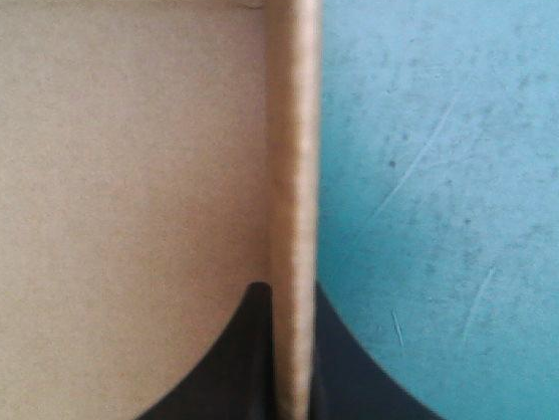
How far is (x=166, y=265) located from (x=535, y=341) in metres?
0.126

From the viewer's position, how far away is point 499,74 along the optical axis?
6.18 inches

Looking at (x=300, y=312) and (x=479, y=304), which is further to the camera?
(x=479, y=304)

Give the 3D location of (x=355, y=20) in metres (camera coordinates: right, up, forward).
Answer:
(0.024, 0.061, 0.157)

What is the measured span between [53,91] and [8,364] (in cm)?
9.8

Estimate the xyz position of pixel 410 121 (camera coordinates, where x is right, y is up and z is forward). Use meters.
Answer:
(0.043, 0.029, 0.161)

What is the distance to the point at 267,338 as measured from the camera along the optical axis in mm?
93

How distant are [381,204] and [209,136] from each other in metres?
0.062

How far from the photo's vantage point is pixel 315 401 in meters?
0.074

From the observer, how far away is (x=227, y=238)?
167 millimetres

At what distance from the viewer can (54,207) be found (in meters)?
0.169

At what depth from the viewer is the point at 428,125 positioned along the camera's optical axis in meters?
0.161

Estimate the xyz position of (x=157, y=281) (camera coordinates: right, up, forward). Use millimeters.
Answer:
(-42, -24, 171)

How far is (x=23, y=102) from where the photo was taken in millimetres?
162

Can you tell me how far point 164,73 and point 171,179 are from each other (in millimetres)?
34

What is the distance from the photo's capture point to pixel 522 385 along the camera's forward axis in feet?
0.565

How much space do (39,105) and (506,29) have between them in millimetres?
151

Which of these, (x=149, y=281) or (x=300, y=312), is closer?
(x=300, y=312)

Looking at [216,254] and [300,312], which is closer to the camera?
[300,312]

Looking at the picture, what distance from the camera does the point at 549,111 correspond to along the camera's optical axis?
0.517 feet

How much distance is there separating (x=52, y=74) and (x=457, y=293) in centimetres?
15.1
